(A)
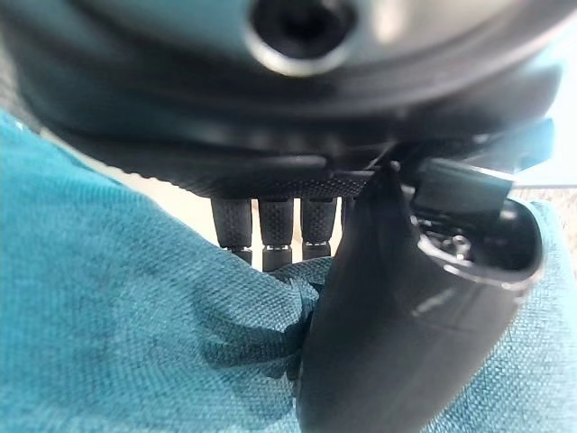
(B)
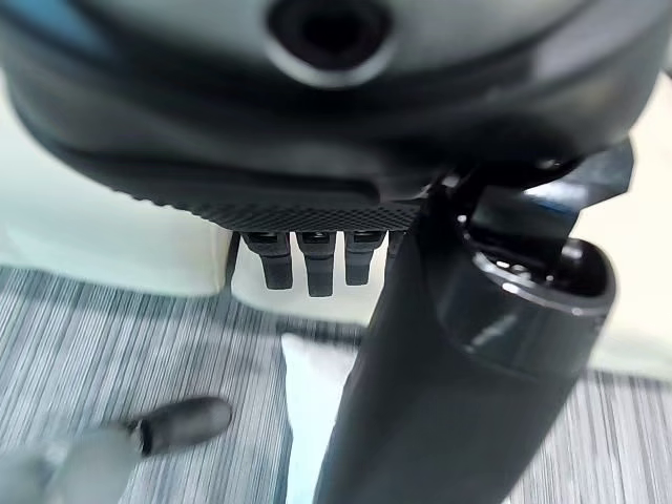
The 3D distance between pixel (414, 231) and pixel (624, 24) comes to 5.0 centimeters.
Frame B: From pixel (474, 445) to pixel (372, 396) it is 2.8 centimeters.
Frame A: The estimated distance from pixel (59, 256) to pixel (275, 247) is 8.7 centimeters.
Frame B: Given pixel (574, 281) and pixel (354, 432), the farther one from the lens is pixel (354, 432).
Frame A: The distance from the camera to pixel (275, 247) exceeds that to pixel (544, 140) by 7.5 centimeters.
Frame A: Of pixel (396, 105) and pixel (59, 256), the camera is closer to pixel (396, 105).
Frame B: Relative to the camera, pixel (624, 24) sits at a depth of 4.4 centimeters.
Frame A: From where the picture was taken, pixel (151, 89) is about 5.5 centimeters away.
